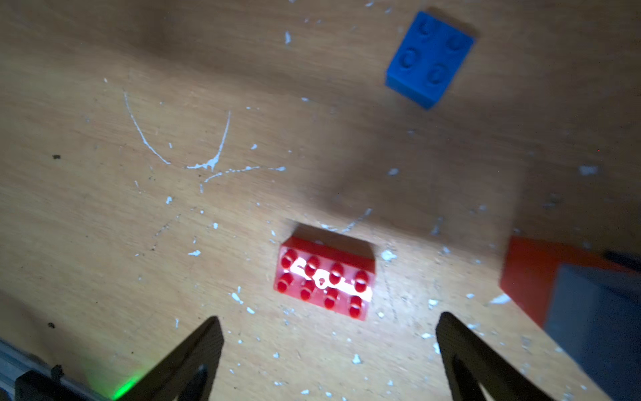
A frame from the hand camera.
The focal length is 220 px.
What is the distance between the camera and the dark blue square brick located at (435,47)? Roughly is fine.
It's about 5 in away.
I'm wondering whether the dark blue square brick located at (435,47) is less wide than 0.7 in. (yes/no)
no
